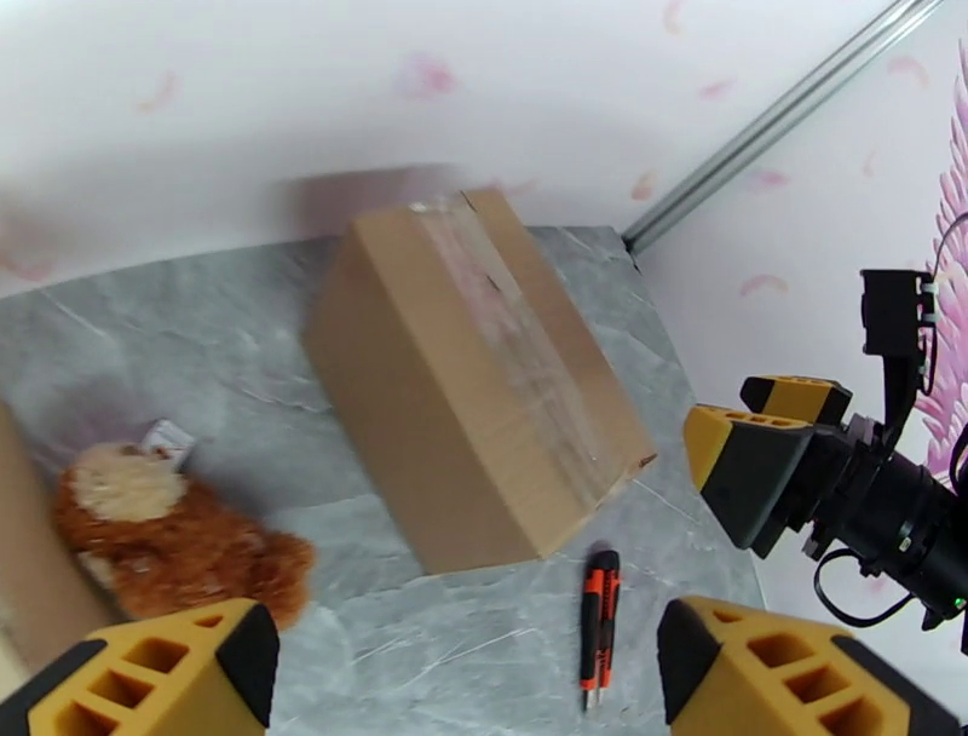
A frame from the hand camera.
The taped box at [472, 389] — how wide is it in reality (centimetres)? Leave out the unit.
20.2
